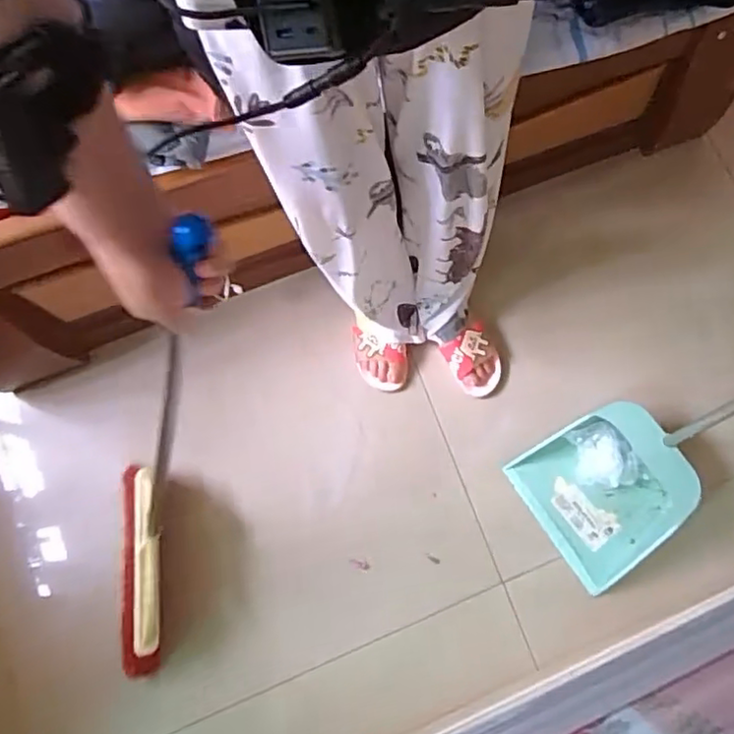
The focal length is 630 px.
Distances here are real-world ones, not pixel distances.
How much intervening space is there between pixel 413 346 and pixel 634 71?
0.696m

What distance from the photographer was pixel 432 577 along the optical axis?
1.094 metres

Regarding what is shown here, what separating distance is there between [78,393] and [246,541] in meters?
0.408

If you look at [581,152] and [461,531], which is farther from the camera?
[581,152]

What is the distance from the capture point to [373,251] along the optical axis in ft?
3.138

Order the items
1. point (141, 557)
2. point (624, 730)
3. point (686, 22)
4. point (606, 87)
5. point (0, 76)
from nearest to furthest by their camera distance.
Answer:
point (0, 76) < point (624, 730) < point (686, 22) < point (141, 557) < point (606, 87)

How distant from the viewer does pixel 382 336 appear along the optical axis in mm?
1170

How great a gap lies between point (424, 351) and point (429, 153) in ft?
1.740

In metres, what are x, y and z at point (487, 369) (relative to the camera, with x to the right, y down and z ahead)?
(0.235, 0.003, 1.166)

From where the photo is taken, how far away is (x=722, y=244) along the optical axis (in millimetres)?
1249

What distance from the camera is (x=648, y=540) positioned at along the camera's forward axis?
3.418 ft

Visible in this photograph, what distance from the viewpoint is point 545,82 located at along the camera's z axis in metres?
1.164

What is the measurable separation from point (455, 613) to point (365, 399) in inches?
16.06

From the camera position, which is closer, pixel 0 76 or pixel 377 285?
pixel 0 76

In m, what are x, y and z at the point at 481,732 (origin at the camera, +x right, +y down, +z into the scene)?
(0.175, 0.532, 0.935)

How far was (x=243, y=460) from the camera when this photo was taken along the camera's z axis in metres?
1.173

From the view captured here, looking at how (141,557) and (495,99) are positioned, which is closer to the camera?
(495,99)

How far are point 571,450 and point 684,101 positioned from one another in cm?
69.1

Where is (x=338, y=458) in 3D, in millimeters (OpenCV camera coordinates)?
(-40, 164, 1179)

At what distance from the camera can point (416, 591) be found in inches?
42.80

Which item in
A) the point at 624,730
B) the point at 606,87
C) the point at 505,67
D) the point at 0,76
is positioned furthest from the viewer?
the point at 606,87

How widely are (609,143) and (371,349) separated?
0.663 meters

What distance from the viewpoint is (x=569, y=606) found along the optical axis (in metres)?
1.059
